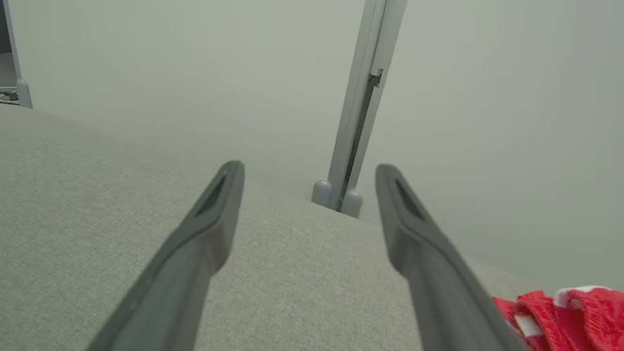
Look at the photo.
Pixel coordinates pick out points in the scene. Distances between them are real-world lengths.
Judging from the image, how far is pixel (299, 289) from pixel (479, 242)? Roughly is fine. Just about 50 cm.
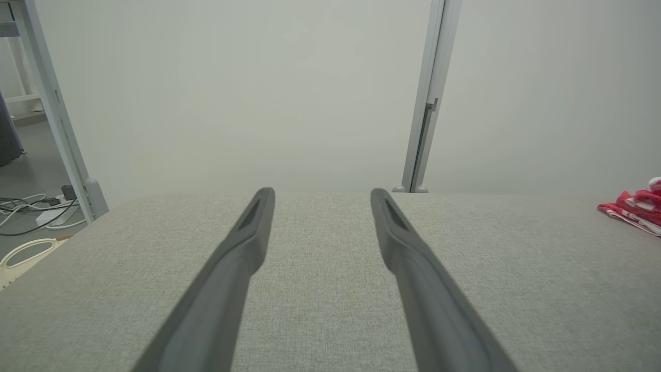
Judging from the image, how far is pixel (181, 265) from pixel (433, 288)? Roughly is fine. Just about 31 cm.
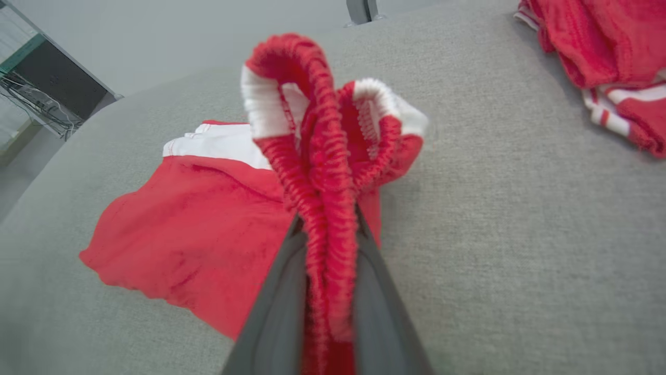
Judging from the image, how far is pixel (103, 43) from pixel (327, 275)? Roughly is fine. Just about 112 cm.
